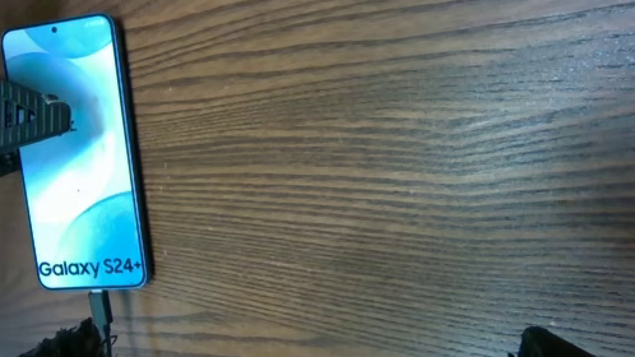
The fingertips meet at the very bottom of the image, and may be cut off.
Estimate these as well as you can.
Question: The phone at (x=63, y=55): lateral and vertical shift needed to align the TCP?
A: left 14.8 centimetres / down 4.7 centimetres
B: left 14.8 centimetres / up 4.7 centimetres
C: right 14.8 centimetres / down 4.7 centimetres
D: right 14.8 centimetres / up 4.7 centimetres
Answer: B: left 14.8 centimetres / up 4.7 centimetres

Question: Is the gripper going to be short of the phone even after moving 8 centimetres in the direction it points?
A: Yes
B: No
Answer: A: Yes

